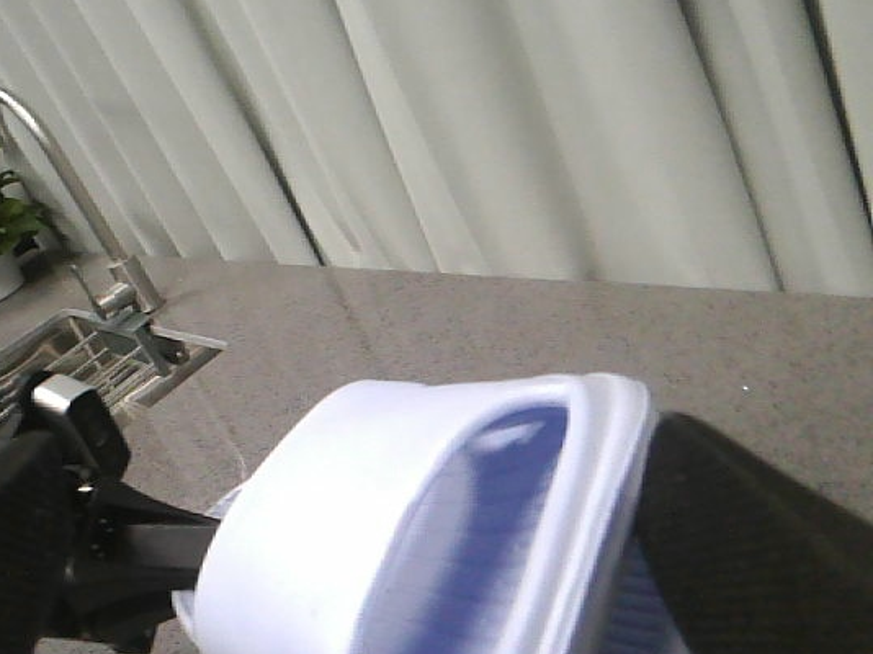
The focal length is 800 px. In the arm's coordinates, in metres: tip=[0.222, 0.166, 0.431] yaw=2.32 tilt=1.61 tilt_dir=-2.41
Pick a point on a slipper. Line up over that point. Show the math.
Slipper: at (317, 574)
Spot straight below the gripper: (416, 596)
Gap right in the picture ~ -0.017 m
Gap up in the picture ~ 0.013 m
Picture right, in the arm's axes = (cos(yaw), sin(yaw)) = (cos(2.32), sin(2.32)) = (-0.681, 0.732)
Picture up, in the arm's axes = (-sin(yaw), cos(yaw)) = (-0.732, -0.681)
Move = gap right * picture right + gap up * picture up = -0.017 * (-0.681, 0.732) + 0.013 * (-0.732, -0.681) = (0.002, -0.021) m
New position = tip + move = (0.222, 0.166) + (0.002, -0.021) = (0.224, 0.145) m
Distance to move = sqrt(0.002**2 + (-0.021)**2) = 0.021 m
Lined up before the move (within 0.02 m)? 0.021 >= 0.02, so no
